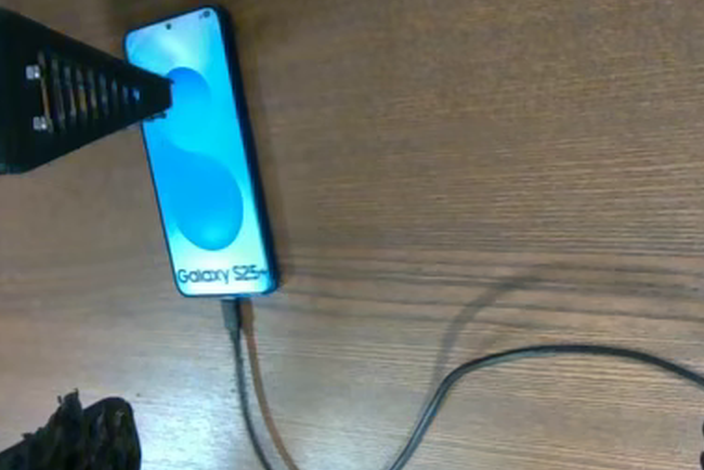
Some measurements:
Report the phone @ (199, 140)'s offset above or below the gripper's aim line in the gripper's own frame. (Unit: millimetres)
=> Go 31mm down.
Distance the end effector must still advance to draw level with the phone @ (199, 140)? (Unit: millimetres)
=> Close to 249mm.
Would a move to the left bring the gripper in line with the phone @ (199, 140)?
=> yes
